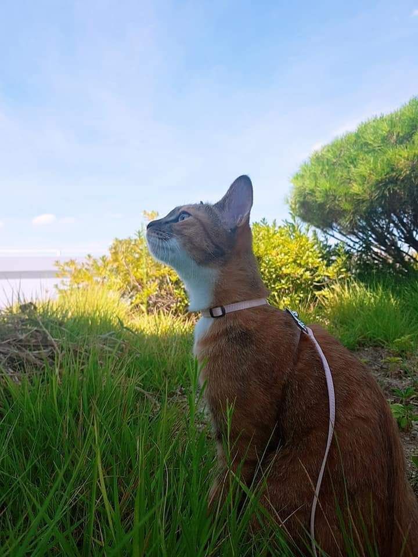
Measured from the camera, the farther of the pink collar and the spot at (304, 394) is the pink collar.
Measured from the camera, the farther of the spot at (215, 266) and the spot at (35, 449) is the spot at (215, 266).
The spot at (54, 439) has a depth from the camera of 48.2cm.
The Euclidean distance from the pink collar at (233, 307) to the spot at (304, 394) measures 12.5cm.
